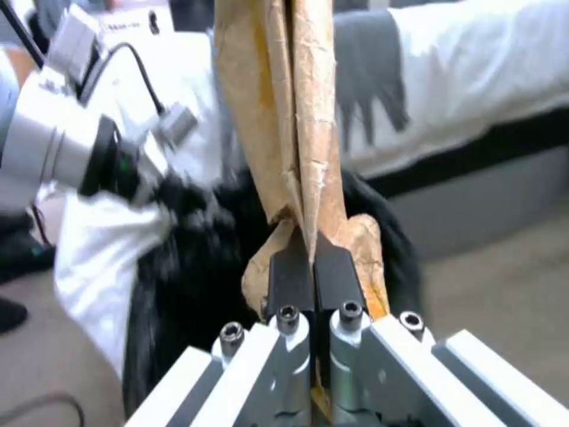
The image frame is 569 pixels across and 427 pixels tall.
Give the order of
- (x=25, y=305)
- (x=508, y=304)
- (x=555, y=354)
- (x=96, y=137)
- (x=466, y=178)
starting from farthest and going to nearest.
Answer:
(x=25, y=305)
(x=466, y=178)
(x=508, y=304)
(x=555, y=354)
(x=96, y=137)

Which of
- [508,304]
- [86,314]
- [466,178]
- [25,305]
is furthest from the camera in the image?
[25,305]

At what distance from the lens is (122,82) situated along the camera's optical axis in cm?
55.0

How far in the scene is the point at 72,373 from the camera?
775 millimetres

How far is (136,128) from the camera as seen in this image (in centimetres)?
54.9

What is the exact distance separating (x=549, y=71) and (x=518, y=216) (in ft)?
1.15

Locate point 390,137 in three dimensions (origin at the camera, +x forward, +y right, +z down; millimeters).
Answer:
(698, 255, -130)

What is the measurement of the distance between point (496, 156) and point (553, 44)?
0.827 ft

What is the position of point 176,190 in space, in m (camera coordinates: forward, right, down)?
(0.312, -0.115, -0.016)

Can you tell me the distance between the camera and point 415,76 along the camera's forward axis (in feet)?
2.25

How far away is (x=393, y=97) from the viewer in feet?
2.23

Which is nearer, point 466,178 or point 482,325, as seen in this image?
point 482,325

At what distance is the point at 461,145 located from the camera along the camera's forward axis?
82.2 cm

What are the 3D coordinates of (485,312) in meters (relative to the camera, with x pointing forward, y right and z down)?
(0.714, 0.500, 0.190)

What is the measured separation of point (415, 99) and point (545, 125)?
0.55 meters

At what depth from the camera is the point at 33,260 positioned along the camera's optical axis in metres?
1.24

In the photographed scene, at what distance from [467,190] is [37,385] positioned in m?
1.27

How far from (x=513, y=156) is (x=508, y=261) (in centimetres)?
25.8

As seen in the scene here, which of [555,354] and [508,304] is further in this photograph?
[508,304]

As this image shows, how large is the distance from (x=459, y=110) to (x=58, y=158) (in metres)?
0.82

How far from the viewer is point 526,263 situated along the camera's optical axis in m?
0.84

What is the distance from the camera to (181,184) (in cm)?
31.5

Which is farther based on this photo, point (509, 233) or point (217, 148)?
point (509, 233)
